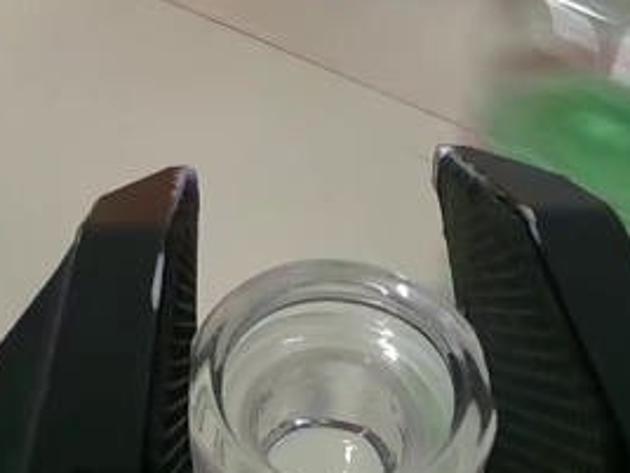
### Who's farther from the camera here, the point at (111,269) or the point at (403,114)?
The point at (403,114).

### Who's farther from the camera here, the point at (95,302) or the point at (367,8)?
The point at (367,8).

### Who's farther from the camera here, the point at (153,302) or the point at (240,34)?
The point at (240,34).

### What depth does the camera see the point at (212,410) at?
Approximately 8.5 cm.

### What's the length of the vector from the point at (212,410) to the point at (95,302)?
Approximately 2.1 cm.

